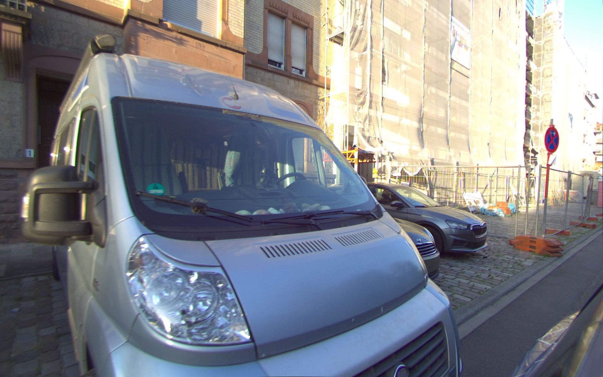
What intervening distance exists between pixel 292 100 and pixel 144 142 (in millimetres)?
1374

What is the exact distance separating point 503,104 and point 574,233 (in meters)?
12.9

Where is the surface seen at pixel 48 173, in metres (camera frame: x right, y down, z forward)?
(-1.12, -0.05, 1.41)

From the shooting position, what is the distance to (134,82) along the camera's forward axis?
1.97 meters

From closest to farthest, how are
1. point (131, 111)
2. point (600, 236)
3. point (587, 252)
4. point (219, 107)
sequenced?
point (131, 111), point (219, 107), point (587, 252), point (600, 236)

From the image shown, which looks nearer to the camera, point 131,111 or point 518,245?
point 131,111

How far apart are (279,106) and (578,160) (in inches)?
1879

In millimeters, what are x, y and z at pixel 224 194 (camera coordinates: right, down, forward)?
(-384, 51, 1630)

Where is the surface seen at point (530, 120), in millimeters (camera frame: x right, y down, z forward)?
(19224, -5091, 25760)

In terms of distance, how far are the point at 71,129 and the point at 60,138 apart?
0.13 m

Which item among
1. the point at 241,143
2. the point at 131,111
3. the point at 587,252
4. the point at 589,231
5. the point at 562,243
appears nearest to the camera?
the point at 131,111

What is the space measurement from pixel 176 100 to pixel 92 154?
30.1 inches

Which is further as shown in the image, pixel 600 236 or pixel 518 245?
pixel 600 236

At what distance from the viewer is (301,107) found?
2979 millimetres

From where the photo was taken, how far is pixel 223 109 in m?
2.23

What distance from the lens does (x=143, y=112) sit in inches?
78.3

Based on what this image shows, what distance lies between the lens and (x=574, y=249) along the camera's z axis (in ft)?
24.6

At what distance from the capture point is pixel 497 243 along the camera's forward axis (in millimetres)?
7860

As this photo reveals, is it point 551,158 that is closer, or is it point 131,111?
point 131,111

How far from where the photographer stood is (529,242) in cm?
733

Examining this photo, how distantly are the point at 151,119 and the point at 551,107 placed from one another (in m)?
33.5

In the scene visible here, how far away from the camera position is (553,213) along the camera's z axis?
16048 millimetres

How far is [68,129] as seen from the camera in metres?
3.18
